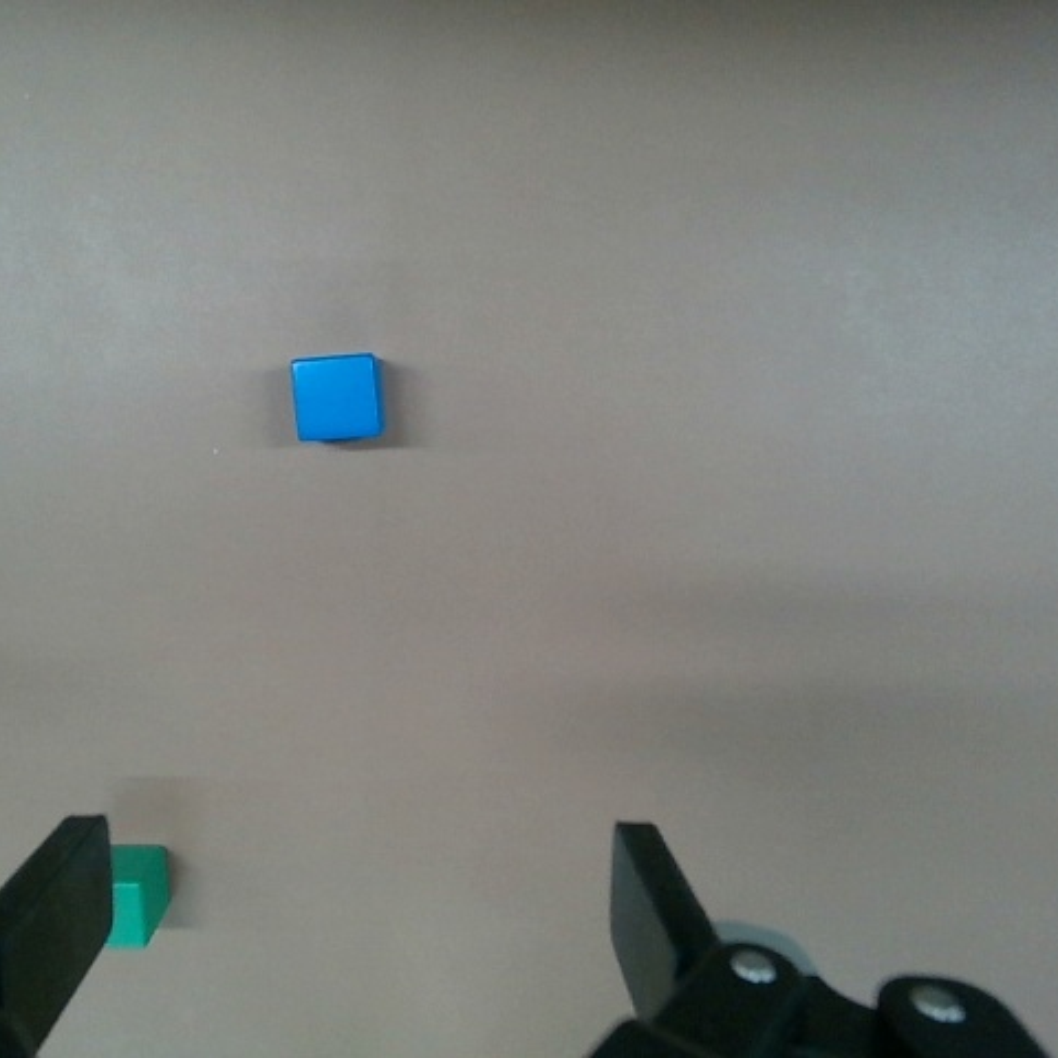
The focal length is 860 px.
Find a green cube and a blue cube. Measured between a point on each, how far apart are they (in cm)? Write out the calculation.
Green cube: pixel (139, 865), depth ≈ 59.6 cm
Blue cube: pixel (336, 386), depth ≈ 51.0 cm
Difference in the image plane ≈ 35.3 cm
Depth difference = 59.6 - 51.0 = 8.6 cm
Total distance = √(difference in the image plane² + depth difference²) = √(35.3² + 8.6²) = 36.3 cm
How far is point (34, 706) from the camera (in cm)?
60.0
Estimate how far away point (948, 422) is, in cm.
55.3
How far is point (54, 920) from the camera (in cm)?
12.7
